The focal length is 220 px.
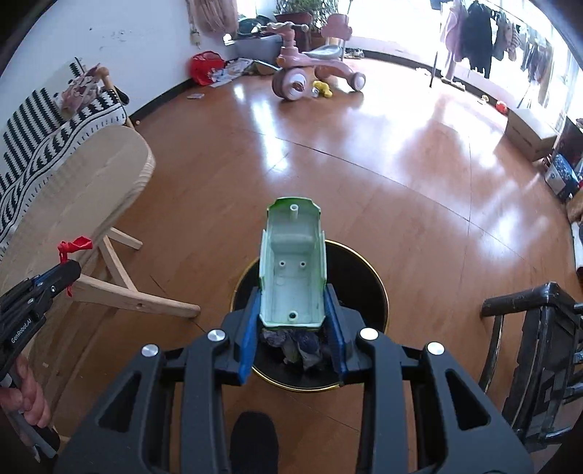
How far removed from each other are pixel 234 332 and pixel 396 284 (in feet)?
1.99

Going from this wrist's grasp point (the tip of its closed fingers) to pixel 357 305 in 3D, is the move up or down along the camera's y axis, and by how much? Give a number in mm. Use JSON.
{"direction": "down", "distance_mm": 98}

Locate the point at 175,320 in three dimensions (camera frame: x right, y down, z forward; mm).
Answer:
(-350, 247, 569)

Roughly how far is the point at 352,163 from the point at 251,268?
691 millimetres

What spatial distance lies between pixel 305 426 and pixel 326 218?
0.62 metres

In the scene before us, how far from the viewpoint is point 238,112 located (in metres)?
1.20

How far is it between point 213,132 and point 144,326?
1.03 meters

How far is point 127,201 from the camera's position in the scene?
8.74 inches

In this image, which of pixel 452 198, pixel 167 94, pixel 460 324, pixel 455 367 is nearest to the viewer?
pixel 455 367

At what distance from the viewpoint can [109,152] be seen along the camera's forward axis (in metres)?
0.29

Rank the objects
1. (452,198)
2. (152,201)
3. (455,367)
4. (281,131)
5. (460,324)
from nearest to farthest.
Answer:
1. (455,367)
2. (460,324)
3. (452,198)
4. (152,201)
5. (281,131)

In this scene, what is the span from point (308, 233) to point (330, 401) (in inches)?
20.12

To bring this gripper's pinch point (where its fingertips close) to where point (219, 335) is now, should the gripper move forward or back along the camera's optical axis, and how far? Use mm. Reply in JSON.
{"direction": "back", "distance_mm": 56}

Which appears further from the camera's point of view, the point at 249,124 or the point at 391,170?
the point at 249,124

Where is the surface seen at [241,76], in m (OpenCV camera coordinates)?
(-0.487, -1.529, 1.671)

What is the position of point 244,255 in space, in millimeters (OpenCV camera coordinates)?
(-147, 54, 672)

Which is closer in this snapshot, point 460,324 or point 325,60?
point 460,324

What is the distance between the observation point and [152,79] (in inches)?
52.17

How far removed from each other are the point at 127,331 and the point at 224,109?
138.2cm

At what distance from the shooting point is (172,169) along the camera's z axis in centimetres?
95.4

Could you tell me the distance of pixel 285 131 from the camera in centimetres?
102.4

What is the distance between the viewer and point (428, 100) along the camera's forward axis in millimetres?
1271

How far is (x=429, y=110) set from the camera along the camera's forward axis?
1165mm

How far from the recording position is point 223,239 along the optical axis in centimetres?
70.9

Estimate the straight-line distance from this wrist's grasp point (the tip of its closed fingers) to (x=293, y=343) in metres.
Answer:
0.37

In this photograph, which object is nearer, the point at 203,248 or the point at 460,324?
the point at 460,324

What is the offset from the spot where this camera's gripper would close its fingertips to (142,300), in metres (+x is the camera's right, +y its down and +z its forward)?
(-0.324, 0.097, 0.257)
